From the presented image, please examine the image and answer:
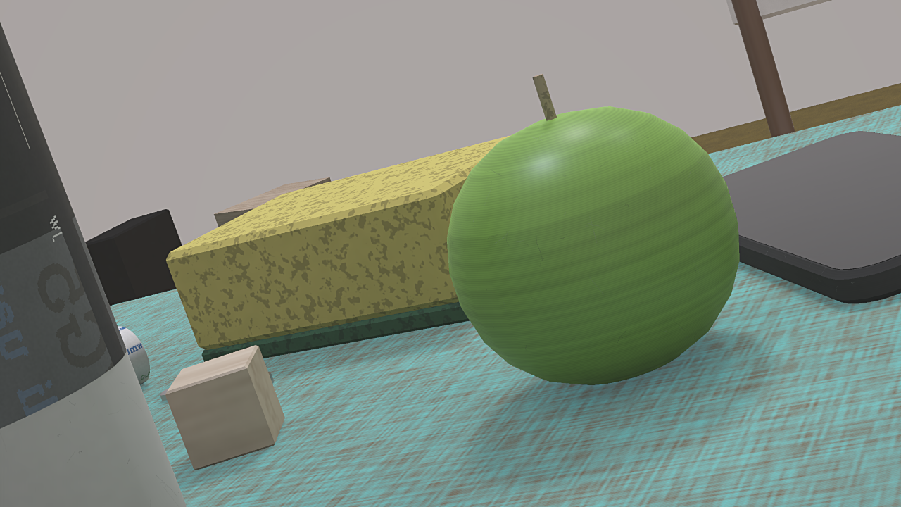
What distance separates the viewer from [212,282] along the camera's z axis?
0.489 metres

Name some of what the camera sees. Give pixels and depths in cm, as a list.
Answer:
- phone (826, 216): 39.4 cm
- sponge (329, 262): 46.5 cm

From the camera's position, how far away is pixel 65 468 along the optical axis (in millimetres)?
324

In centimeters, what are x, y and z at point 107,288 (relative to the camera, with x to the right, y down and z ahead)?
(-68.8, 7.0, 306.8)

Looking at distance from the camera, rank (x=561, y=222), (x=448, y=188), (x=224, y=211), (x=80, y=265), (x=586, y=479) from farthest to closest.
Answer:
1. (x=224, y=211)
2. (x=448, y=188)
3. (x=80, y=265)
4. (x=561, y=222)
5. (x=586, y=479)

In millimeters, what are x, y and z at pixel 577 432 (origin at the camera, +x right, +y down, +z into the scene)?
(27, 37, 321)

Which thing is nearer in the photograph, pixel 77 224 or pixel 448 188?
pixel 77 224

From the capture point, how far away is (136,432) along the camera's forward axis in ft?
1.125

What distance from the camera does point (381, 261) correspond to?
0.455 meters

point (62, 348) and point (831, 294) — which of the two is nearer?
point (62, 348)

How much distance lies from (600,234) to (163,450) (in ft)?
0.388

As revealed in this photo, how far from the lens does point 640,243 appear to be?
0.314 m

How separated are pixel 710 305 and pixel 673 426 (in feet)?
0.113

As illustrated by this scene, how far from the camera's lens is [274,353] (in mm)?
487

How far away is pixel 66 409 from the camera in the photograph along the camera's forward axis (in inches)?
12.80

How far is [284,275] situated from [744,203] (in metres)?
0.142

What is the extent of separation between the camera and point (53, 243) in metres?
0.331

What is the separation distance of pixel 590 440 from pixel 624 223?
0.045m
